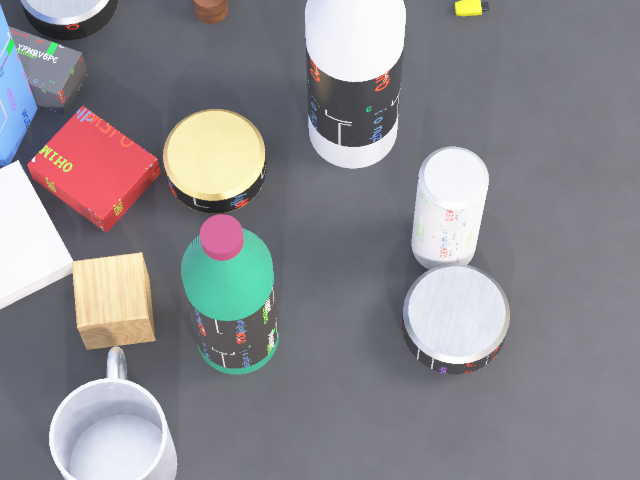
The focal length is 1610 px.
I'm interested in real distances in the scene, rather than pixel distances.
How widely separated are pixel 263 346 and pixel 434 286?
0.145 m

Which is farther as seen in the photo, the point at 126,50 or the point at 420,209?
the point at 126,50

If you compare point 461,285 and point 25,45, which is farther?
point 25,45

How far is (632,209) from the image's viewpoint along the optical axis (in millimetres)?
1348

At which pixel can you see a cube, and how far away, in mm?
[113, 301], 1259 mm

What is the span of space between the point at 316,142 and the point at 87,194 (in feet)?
0.644

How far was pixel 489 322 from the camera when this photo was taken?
1.271 m

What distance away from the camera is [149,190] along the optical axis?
1.359m

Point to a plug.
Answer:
(470,7)

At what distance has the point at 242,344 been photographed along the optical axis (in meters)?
1.230

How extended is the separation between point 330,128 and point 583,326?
0.261 metres

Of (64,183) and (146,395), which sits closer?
(146,395)

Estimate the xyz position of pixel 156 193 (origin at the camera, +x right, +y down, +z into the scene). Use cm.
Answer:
(-13.8, -3.9, 135.8)

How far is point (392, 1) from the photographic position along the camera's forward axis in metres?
1.186

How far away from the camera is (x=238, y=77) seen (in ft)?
4.599

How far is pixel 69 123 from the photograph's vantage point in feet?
4.439

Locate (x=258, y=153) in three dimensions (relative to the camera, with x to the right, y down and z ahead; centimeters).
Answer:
(-5.1, -7.2, 133.3)

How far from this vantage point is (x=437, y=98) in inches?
54.79

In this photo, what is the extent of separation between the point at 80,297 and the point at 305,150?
0.241 metres
